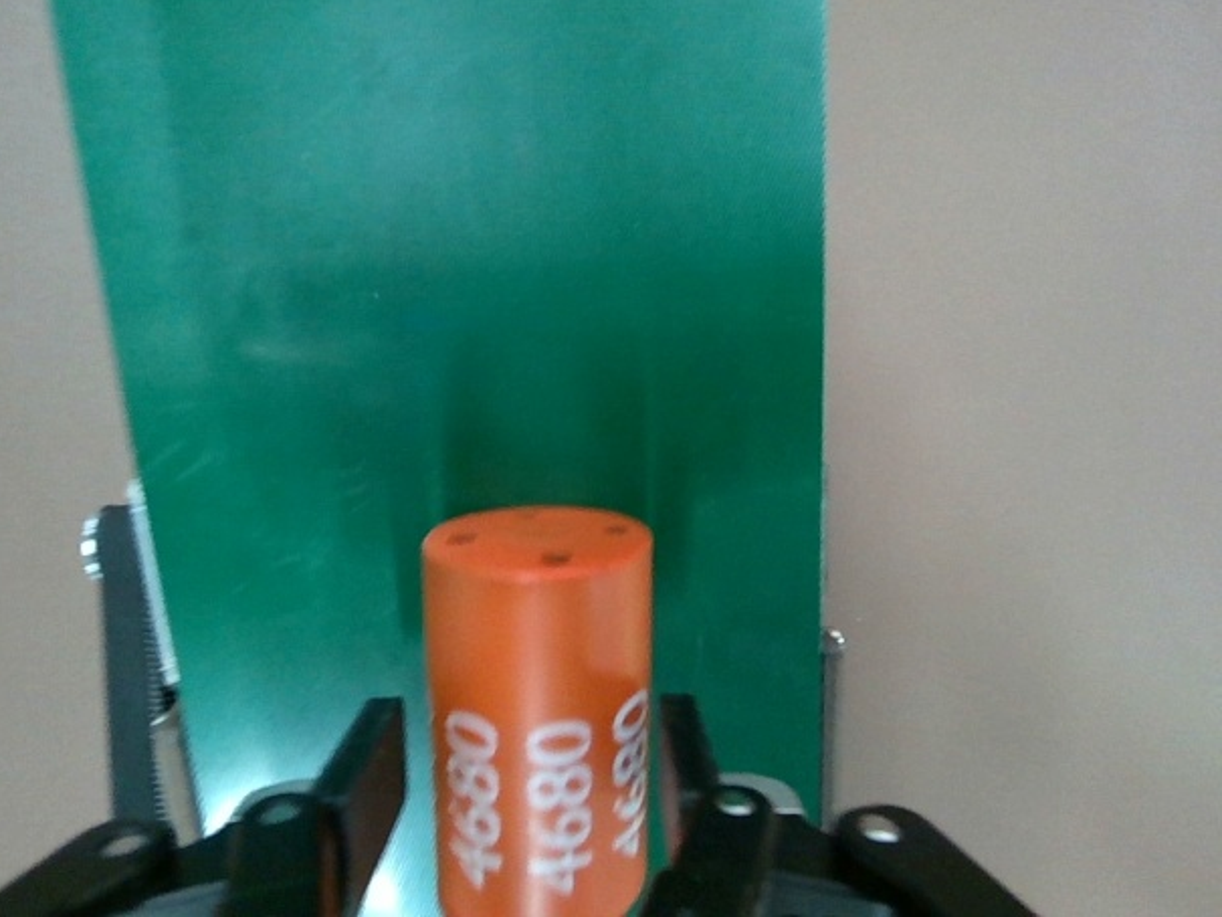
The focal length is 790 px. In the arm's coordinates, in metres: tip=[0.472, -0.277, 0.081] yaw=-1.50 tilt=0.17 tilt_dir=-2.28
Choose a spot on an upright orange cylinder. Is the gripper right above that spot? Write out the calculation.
Upright orange cylinder: pixel (538, 695)
Spot straight below the gripper: (532, 737)
Offset right in the picture ≈ 0.000 m
Offset up in the picture ≈ 0.025 m
Picture right, in the arm's axes = (cos(yaw), sin(yaw)) = (cos(-1.50), sin(-1.50)) = (0.071, -0.997)
Picture up, in the arm's axes = (-sin(yaw), cos(yaw)) = (0.997, 0.071)
Move = offset right × picture right + offset up × picture up = 0.000 × (0.071, -0.997) + 0.025 × (0.997, 0.071) = (0.025, 0.002) m
Goal = tip + move = (0.472, -0.277) + (0.025, 0.002) = (0.497, -0.275) m
Length of the move = √(0.025² + 0.002²) = 0.025 m
Lined up (within 0.02 m)? 0.025 ≥ 0.02, so no
